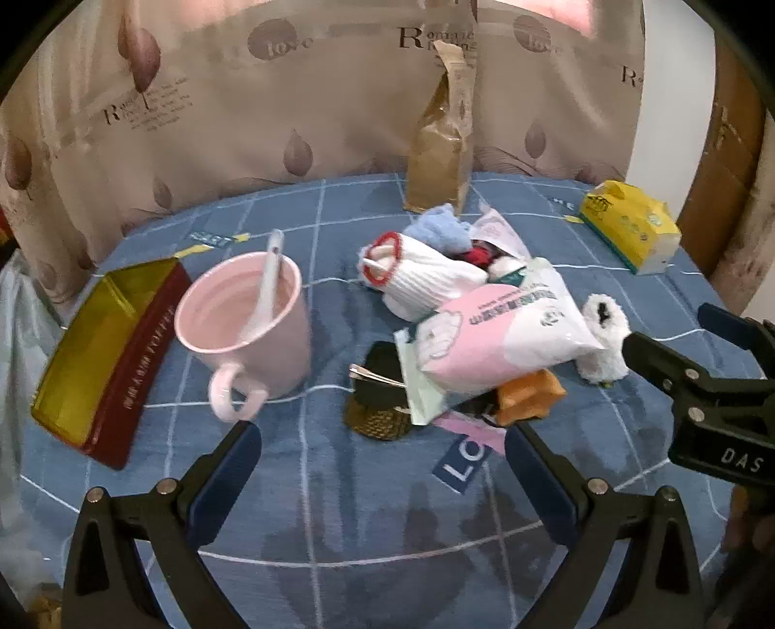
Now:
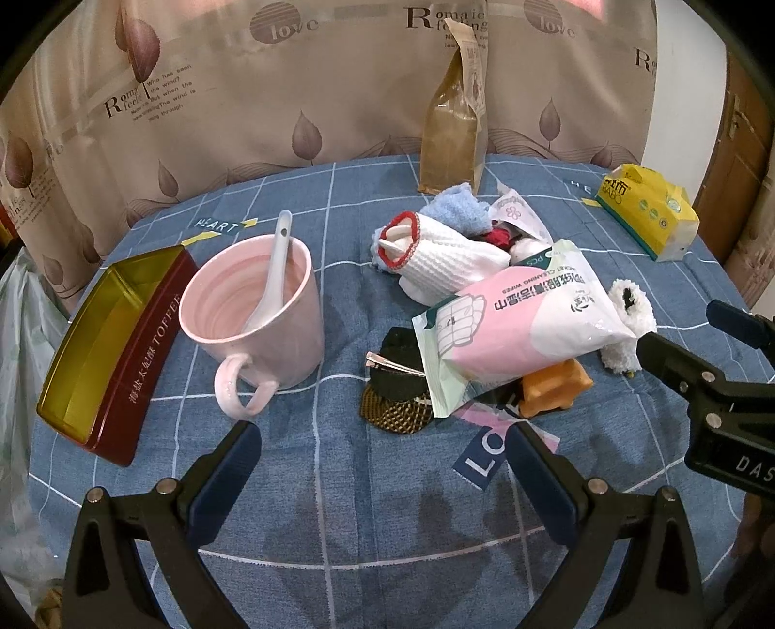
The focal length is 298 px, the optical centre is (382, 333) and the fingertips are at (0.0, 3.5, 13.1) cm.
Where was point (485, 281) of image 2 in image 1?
[462, 298]
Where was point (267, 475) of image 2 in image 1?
[257, 478]
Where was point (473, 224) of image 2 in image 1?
[453, 244]
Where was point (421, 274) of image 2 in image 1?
[403, 291]
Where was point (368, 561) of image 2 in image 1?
[353, 560]
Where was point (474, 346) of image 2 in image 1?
[451, 359]
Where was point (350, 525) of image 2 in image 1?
[336, 525]
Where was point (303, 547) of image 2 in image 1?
[291, 546]
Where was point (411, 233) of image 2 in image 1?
[394, 253]
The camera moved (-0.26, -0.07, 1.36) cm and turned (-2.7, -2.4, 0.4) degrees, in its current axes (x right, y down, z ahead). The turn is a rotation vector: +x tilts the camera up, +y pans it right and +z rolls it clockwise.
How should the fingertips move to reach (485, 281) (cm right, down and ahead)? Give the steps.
Same point in image 1: (462, 298)
Lens distortion: small
With the camera's turn undone = (462, 298) rotated by (2.7, 2.4, -0.4) degrees = (476, 283)
Disparity in x = 476 - 485 = -9 px, too small to triangulate
Depth by eye ~ 18.7 cm
Right of the camera ~ 6.8 cm
Down from the camera ~ -3.4 cm
From the fingertips = (right, down, depth) - fingertips = (6.8, -3.4, 18.7) - (0.0, 3.5, 13.1) = (6.8, -6.9, 5.6) cm
If I closed now, would that point be between the fingertips? no
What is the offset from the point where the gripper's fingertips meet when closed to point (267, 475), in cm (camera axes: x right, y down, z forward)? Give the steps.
Same point in image 1: (257, 478)
Lens distortion: too large to triangulate
Depth by eye ~ 16.2 cm
Right of the camera ~ -7.2 cm
Down from the camera ~ 9.0 cm
From the fingertips = (right, down, depth) - fingertips = (-7.2, 9.0, 16.2) - (0.0, 3.5, 13.1) = (-7.2, 5.5, 3.1) cm
If I closed now, would that point be between the fingertips? no
